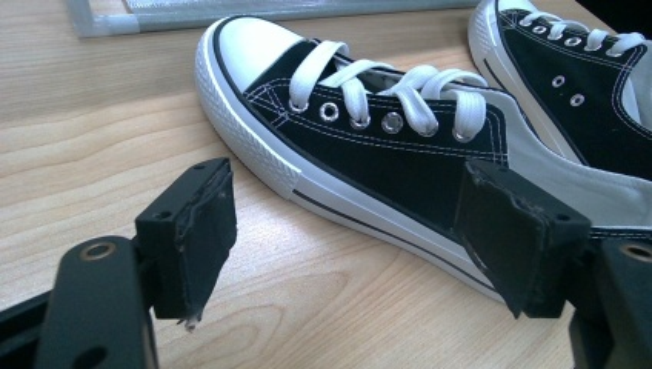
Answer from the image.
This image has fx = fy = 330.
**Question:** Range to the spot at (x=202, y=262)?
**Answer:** About 8.1 centimeters

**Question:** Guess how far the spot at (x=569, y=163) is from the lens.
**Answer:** About 17.3 centimeters

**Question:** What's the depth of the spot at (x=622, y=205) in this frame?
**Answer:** About 17.1 centimeters

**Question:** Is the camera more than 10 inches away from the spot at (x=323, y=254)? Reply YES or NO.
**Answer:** NO

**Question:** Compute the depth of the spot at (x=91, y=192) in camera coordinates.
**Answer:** About 15.7 centimeters

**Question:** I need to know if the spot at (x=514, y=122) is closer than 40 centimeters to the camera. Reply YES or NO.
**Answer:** YES

